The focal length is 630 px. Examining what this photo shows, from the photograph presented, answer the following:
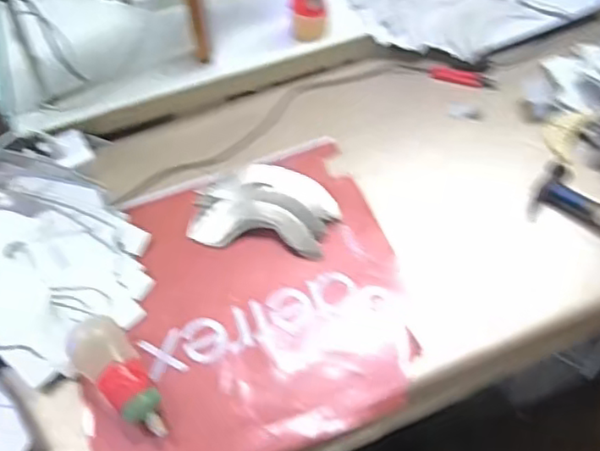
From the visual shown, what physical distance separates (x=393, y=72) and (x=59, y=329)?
62.1 centimetres

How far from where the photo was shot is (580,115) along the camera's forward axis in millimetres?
907

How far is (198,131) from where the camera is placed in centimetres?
98.2

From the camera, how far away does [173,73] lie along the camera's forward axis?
101.2 cm

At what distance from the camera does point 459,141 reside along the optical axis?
90.5cm

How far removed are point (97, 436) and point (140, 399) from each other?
5.8 centimetres

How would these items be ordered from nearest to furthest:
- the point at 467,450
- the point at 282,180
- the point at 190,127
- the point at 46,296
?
the point at 46,296 < the point at 282,180 < the point at 190,127 < the point at 467,450

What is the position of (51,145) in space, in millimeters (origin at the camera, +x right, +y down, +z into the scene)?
(-353, -114, 900)

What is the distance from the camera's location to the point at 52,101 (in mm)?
975

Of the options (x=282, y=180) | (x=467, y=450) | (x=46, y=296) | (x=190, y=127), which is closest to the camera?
(x=46, y=296)

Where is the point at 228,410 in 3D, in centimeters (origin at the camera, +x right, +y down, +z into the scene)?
(-8.2, 21.0, 72.1)

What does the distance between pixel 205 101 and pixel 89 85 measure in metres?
0.178

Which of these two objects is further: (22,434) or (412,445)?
(412,445)

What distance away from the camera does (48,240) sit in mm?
813

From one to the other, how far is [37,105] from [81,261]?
1.013ft

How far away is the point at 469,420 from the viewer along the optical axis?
1.281 m

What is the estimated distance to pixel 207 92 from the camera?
3.301 feet

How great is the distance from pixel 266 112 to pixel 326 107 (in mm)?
95

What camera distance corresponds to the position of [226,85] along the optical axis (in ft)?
3.314

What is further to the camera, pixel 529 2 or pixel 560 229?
pixel 529 2

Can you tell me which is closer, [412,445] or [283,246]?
[283,246]

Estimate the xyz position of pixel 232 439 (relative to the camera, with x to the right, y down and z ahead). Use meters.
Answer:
(-0.075, 0.237, 0.704)

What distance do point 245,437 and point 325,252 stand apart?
25.1 centimetres
